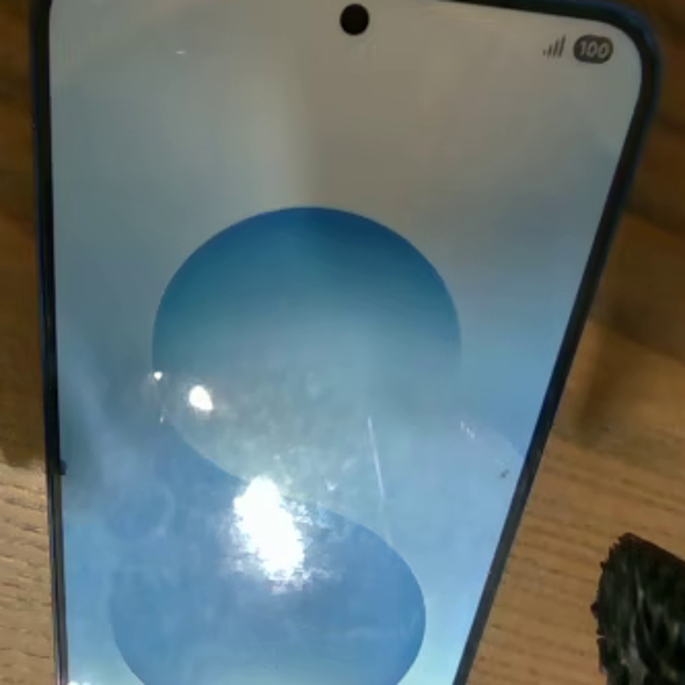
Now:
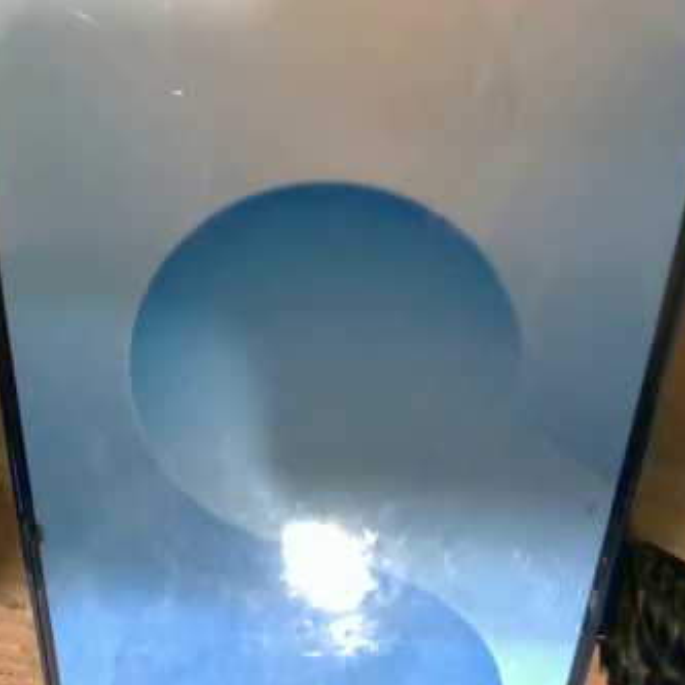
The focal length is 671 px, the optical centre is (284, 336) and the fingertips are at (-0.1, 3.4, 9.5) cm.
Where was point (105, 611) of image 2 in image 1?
[111, 537]
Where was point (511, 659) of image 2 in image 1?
[433, 590]
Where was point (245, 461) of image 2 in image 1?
[237, 417]
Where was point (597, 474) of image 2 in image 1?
[510, 447]
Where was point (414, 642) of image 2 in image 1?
[359, 573]
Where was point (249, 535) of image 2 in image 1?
[235, 479]
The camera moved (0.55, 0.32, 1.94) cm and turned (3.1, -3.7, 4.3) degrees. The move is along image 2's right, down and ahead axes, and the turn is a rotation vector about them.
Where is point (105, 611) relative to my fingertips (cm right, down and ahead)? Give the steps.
In image 1: (111, 537)
Lens distortion: small
Corrected for the turn = (111, 537) rotated by (-3.1, 3.7, -4.3) degrees = (171, 585)
Parallax in x = 171 - 105 = 66 px
Pixels from centre = 171 - 284 = -113 px
Depth = (focal length * move right - pixels from centre * move ahead) / parallax = (671 * 0.55 - (-113) * 1.94) / 66 = (369.05 - (-219.22)) / 66 = 588.27 / 66 = 8.9 cm
Right of the camera = (x - centre x) * depth / focal length = (105 - 284) * 8.9 / 671 = -2.4 cm
Down from the camera = (y - centre y) * depth / focal length = (611 - 336) * 8.9 / 671 = 3.6 cm
From the fingertips = (right, down, depth) - fingertips = (-2.4, 3.6, 8.9) - (-0.1, 3.4, 9.5) = (-2.3, 0.2, -0.6) cm
Between the fingers? maybe
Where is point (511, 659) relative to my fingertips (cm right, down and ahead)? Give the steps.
In image 1: (433, 590)
Lens distortion: small
Corrected for the turn = (433, 590) rotated by (-3.1, 3.7, -4.3) degrees = (504, 623)
Parallax in y = 623 - 659 = -36 px
Pixels from centre = 623 - 336 = 287 px
Depth = (focal length * move down - pixels from centre * move ahead) / parallax = (671 * 0.32 - 287 * 1.94) / (-36) = (214.72 - 556.78) / (-36) = -342.06 / (-36) = 9.5 cm
Right of the camera = (x - centre x) * depth / focal length = (511 - 284) * 9.5 / 671 = 3.2 cm
Down from the camera = (y - centre y) * depth / focal length = (659 - 336) * 9.5 / 671 = 4.6 cm
From the fingertips = (right, down, depth) - fingertips = (3.2, 4.6, 9.5) - (-0.1, 3.4, 9.5) = (3.3, 1.2, 0.0) cm
Between the fingers? maybe
